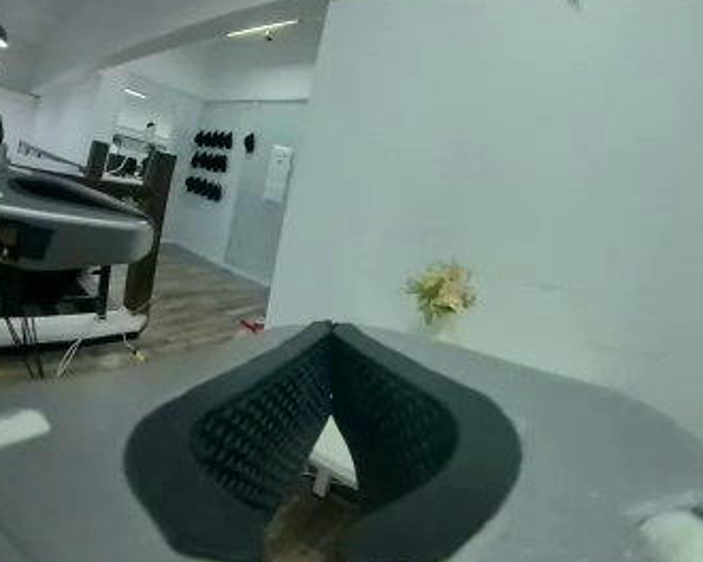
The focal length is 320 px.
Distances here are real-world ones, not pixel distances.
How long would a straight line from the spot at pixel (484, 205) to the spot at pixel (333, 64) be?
The vector from the spot at pixel (484, 205) to the spot at pixel (333, 64) has a length of 827 millimetres.
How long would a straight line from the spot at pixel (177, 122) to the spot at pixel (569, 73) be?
The vector from the spot at pixel (177, 122) to the spot at pixel (569, 73) has a length of 5006 millimetres.
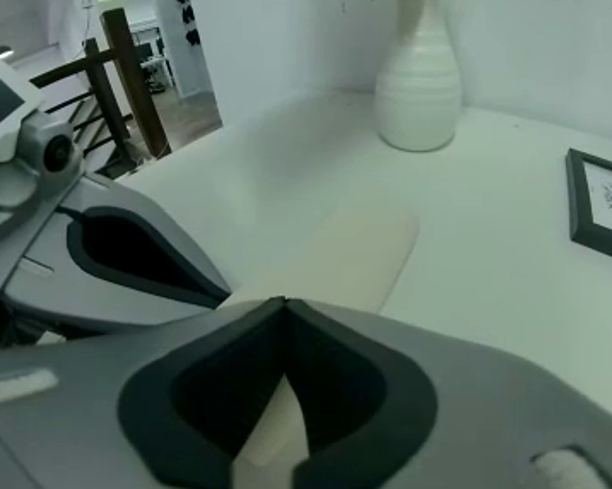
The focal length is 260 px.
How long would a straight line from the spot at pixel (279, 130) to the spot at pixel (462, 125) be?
The vector from the spot at pixel (279, 130) to the spot at pixel (462, 125) has a length of 270 millimetres.
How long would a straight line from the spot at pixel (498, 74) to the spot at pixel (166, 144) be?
The vector from the spot at pixel (498, 74) to the spot at pixel (166, 144) has a length of 2115 millimetres.
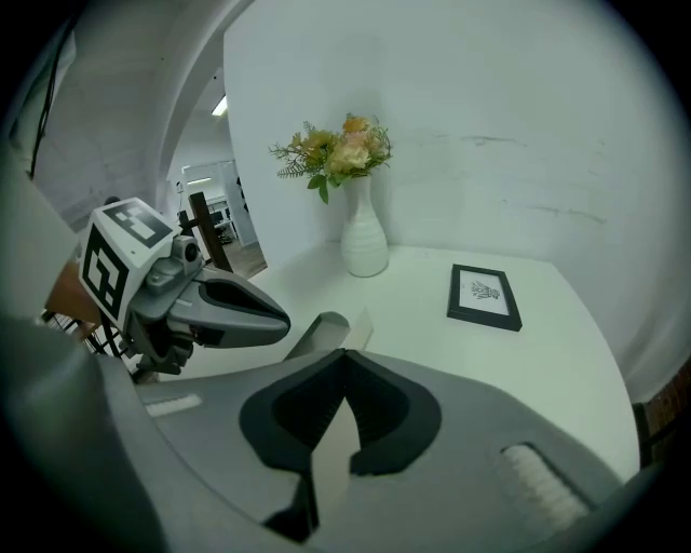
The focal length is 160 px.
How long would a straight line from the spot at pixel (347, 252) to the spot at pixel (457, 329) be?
The vector from the spot at pixel (347, 252) to the spot at pixel (457, 329) has a length of 239 millimetres.
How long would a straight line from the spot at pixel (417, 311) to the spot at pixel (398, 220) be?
The vector from the spot at pixel (417, 311) to the spot at pixel (398, 220) has a length of 294 millimetres.
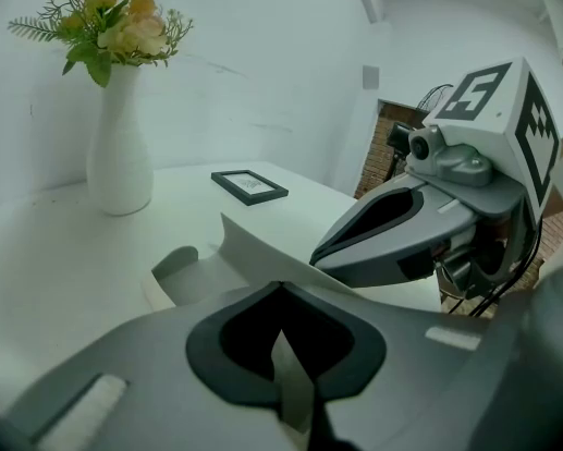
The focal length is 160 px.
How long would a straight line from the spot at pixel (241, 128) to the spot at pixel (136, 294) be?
The vector from the spot at pixel (241, 128) to the spot at pixel (136, 294) has a length of 534 millimetres.
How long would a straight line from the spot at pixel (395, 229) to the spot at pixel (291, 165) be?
The vector from the spot at pixel (395, 229) to the spot at pixel (291, 165) has a length of 805 millimetres.
